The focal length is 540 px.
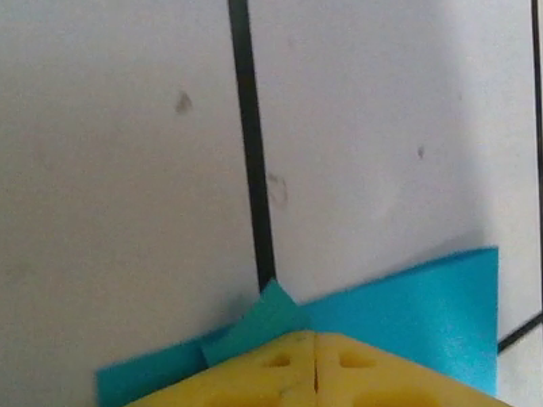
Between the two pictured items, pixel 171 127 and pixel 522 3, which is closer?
pixel 171 127

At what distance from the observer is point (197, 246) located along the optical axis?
0.083 m

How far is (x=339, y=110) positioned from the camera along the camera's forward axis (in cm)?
9.8

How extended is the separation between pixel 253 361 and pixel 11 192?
0.041 m

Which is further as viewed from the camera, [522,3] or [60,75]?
[522,3]

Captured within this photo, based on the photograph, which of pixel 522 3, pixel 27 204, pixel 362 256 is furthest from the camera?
pixel 522 3

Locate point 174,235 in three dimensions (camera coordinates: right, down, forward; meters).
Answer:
(-0.014, 0.005, 0.080)

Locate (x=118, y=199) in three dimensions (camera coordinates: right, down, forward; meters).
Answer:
(-0.021, -0.001, 0.075)

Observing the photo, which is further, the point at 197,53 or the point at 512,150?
the point at 512,150

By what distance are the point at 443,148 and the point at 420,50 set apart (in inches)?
0.90

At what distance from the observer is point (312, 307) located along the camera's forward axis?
0.098 meters

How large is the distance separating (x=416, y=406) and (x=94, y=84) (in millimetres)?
61

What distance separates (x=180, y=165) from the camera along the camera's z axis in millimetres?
80

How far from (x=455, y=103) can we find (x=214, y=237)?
6.9 cm

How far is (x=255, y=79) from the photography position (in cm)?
8.6

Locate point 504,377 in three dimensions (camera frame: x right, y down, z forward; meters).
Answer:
(0.064, 0.048, 0.146)

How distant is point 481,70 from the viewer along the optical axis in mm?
127

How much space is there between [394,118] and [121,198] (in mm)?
59

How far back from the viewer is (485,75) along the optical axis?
12.8 cm

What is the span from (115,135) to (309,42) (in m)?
0.039

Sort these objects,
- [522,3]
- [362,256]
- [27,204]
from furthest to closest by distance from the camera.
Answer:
[522,3] > [362,256] > [27,204]

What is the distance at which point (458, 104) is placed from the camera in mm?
122

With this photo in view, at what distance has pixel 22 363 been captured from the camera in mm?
69
